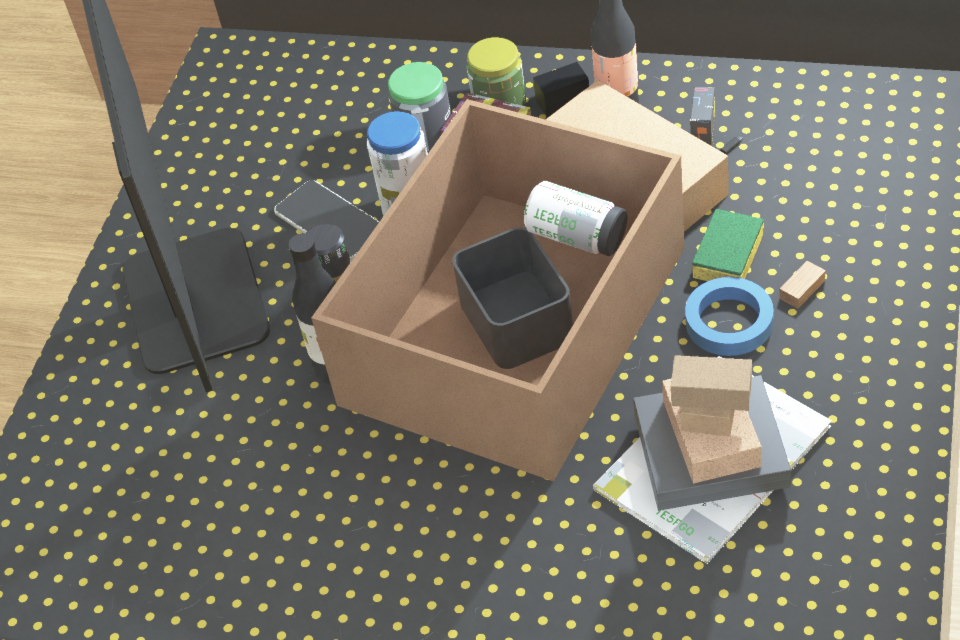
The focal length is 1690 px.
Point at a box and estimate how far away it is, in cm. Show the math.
Location: (711, 383)
Edge pixels: (671, 380), (750, 385)
Size in the image = √((750 - 671)² + (385 - 380)²) = 79 px
Real size ≈ 8.6 cm
Distance = focal length × real size / size in the image = 1690 × 8.6 / 79 = 184.0 cm
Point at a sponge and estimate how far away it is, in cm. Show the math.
Location: (727, 246)
Edge pixels: (703, 238), (752, 258)
Size in the image = √((752 - 703)² + (258 - 238)²) = 53 px
Real size ≈ 7.0 cm
Distance = focal length × real size / size in the image = 1690 × 7.0 / 53 = 223.2 cm
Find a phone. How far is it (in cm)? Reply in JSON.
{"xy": [326, 209], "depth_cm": 233.2}
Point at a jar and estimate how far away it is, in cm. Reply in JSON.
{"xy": [421, 97], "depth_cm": 231.1}
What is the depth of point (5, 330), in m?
3.196
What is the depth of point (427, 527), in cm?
198.4
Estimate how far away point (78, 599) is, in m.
1.975
